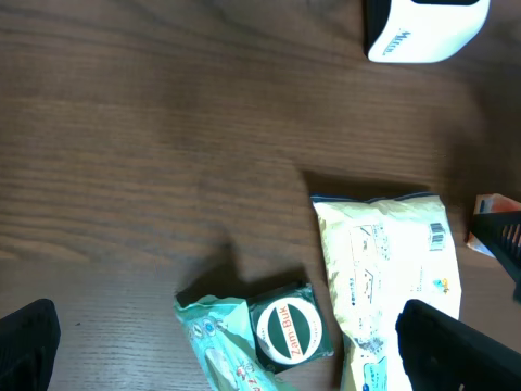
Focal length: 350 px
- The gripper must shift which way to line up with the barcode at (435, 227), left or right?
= right
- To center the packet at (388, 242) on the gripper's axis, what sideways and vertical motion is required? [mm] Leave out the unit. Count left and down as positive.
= [-128, 82]
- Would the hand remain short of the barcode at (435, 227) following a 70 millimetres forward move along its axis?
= Yes.
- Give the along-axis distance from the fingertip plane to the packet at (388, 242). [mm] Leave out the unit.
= 161
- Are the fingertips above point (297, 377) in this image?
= Yes.
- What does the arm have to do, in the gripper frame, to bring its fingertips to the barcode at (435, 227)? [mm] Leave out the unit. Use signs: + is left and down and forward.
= [-177, 81, 182]
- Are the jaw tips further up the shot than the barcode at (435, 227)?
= No.
